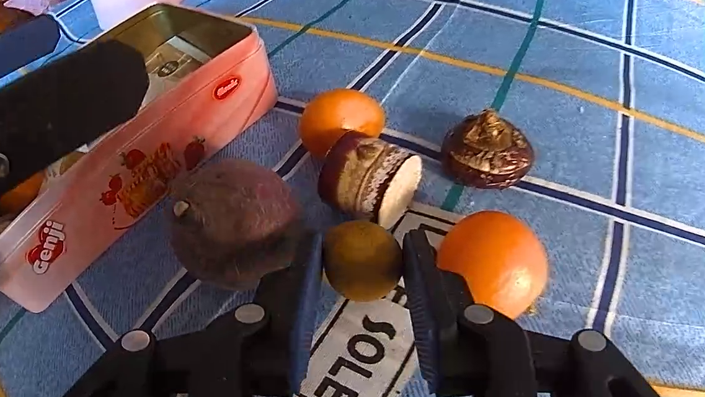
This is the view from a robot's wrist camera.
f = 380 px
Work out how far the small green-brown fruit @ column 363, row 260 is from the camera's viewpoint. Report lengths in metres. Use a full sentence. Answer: The distance from the camera to the small green-brown fruit @ column 363, row 260 is 0.108m.
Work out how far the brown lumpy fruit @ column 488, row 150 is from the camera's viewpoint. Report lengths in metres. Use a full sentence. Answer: The distance from the camera to the brown lumpy fruit @ column 488, row 150 is 0.155m.
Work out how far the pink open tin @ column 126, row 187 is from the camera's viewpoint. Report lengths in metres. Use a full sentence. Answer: The distance from the camera to the pink open tin @ column 126, row 187 is 0.157m.
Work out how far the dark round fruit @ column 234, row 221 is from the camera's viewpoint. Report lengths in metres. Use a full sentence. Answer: The distance from the camera to the dark round fruit @ column 234, row 221 is 0.118m.
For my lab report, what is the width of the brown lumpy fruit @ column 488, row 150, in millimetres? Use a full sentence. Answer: The true width of the brown lumpy fruit @ column 488, row 150 is 38mm.
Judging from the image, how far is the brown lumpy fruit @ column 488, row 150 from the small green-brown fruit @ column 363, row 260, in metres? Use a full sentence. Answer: The Euclidean distance from the brown lumpy fruit @ column 488, row 150 to the small green-brown fruit @ column 363, row 260 measures 0.078m.
